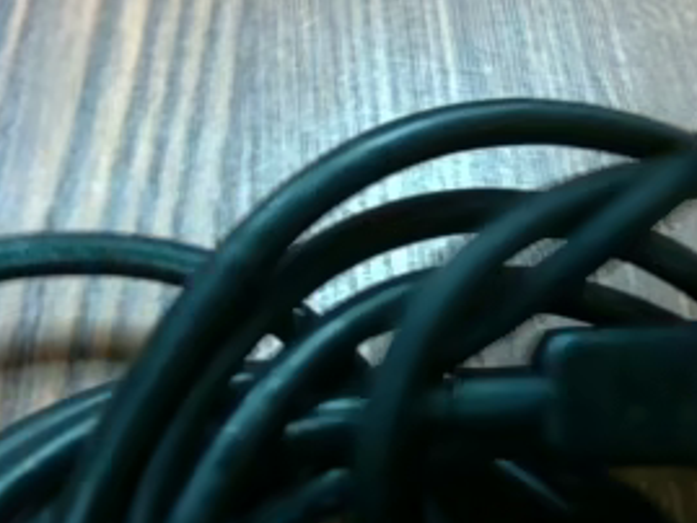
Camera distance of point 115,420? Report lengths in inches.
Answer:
3.4 in
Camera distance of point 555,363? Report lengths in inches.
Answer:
3.4 in
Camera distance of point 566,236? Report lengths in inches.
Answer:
3.4 in
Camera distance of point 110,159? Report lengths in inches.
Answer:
5.1 in
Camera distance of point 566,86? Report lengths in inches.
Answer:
6.0 in
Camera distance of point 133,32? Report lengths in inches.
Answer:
5.6 in
